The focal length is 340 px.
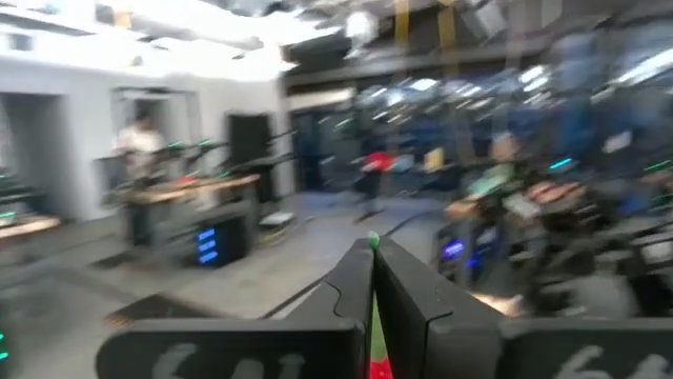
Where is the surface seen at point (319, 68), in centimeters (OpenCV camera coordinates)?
(-31.3, -184.8, 507.6)

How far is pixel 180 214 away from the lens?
3.581 metres

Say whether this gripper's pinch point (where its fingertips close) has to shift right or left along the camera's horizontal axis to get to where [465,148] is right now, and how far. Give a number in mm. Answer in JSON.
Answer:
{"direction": "right", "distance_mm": 1485}

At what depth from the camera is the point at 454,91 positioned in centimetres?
421.0

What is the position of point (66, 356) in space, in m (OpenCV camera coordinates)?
(-1.722, 1.029, 2.121)

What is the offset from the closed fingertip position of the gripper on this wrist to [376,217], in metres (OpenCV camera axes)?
(0.509, 0.326, 4.696)

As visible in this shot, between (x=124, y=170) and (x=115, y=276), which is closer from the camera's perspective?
(x=115, y=276)

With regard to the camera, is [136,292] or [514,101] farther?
[514,101]

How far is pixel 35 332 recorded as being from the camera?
2.413 metres

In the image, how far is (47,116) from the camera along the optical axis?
13.219 ft

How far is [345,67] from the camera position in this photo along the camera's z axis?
15.841 ft

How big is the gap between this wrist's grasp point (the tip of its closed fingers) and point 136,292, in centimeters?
349.8

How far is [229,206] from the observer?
3743 mm

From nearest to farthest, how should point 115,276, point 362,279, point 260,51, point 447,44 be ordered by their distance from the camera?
point 362,279
point 115,276
point 447,44
point 260,51

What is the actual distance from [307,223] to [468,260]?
2839mm

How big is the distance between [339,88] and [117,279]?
3585mm

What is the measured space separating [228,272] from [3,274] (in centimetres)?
196.7

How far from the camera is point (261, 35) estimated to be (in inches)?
189.88

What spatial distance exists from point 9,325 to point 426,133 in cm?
441.7

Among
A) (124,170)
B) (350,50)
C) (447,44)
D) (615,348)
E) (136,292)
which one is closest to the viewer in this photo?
(615,348)

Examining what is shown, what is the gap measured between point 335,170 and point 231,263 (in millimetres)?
2173

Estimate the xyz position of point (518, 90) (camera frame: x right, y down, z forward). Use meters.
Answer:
(2.062, -1.185, 3.897)

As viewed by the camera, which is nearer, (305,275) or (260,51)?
(305,275)

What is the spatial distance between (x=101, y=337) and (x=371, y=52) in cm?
426.6

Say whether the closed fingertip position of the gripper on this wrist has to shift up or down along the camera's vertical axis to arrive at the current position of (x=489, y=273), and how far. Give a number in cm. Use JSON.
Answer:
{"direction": "down", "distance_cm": 62.4}

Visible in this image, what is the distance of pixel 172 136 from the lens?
460.8 centimetres

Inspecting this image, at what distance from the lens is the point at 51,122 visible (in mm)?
4053
